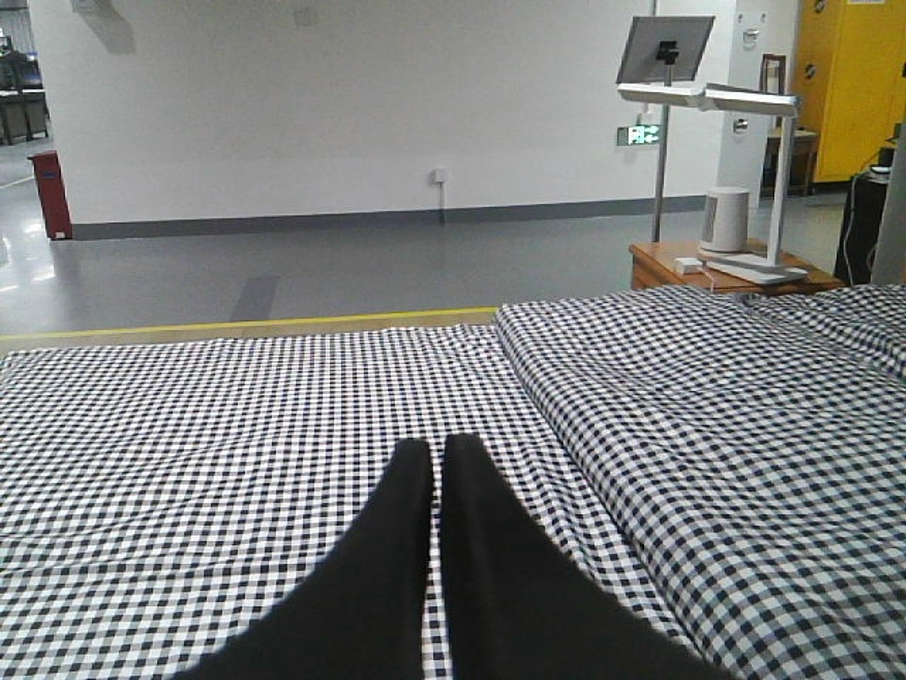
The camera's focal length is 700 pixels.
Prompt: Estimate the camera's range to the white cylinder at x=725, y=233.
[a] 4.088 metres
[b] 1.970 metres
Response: [b]

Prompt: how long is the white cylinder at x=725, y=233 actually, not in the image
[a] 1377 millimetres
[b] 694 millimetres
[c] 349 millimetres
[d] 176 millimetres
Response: [d]

